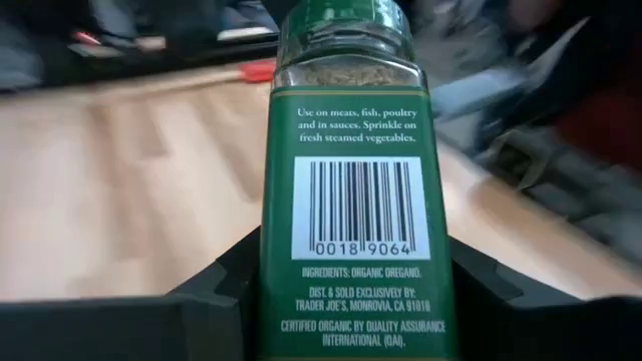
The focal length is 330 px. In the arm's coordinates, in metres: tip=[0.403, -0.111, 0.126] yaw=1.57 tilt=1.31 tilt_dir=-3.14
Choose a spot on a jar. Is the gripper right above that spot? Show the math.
Jar: at (345, 201)
Where the gripper would land: (353, 239)
Offset right in the picture ≈ -0.004 m
Offset up in the picture ≈ -0.022 m, after correcting for the viewing angle (in raw pixels, the point is above the landing spot)
Picture right, in the arm's axes = (cos(yaw), sin(yaw)) = (cos(1.57), sin(1.57)) = (0.001, 1.000)
Picture up, in the arm's axes = (-sin(yaw), cos(yaw)) = (-1.000, 0.001)
Move = offset right × picture right + offset up × picture up = -0.004 × (0.001, 1.000) + (-0.022) × (-1.000, 0.001) = (0.022, -0.004) m
Goal = tip + move = (0.403, -0.111) + (0.022, -0.004) = (0.425, -0.115) m
Distance to move = √(0.022² + (-0.004)²) = 0.022 m
Lined up (within 0.02 m)? 0.022 ≥ 0.02, so no
